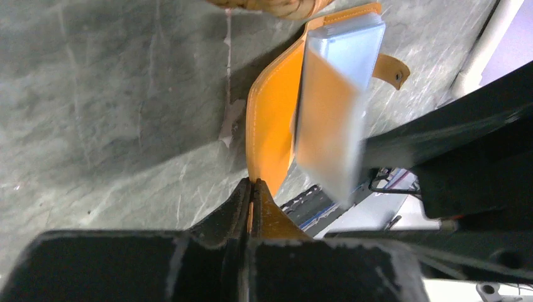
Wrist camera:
Question: Straight-line distance, gripper fingertips to the lining pocket seen at [339, 106]?
Answer: Roughly 6.2 cm

